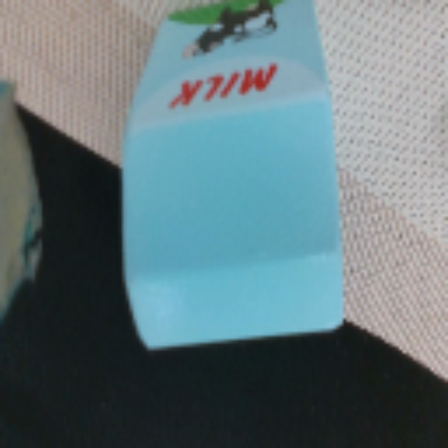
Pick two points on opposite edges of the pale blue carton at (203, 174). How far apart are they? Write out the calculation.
Actual span ≈ 4.3 cm
Opposite edges: (125, 179), (335, 166)
Span in pixels = √((335 - 125)² + (179 - 166)²) = 210 px
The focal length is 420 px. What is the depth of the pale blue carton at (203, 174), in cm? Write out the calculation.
Distance = focal length × actual span / span in pixels = 420 × 4.3 / 210 = 8.6 cm
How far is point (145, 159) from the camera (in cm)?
8.6
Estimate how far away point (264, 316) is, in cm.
9.1
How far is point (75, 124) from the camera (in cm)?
13.5
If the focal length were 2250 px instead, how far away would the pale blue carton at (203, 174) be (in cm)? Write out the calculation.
Distance = focal length × actual span / span in pixels = 2250 × 4.3 / 210 = 46.1 cm
